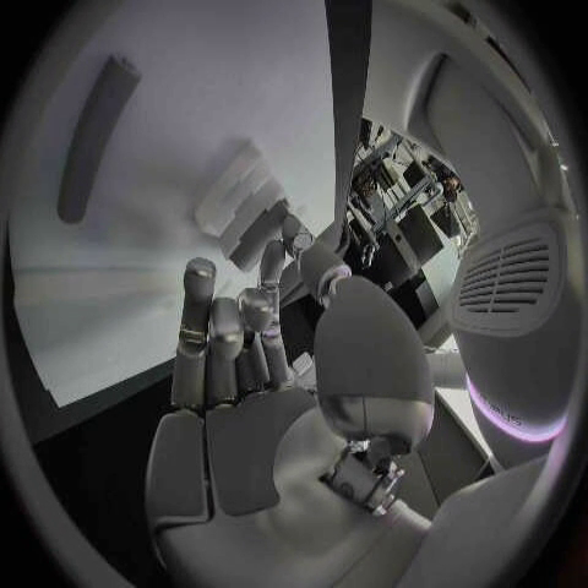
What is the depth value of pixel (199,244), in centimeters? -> 11.9
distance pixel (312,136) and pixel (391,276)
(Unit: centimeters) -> 118.8
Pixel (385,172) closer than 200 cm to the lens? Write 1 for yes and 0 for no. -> 1
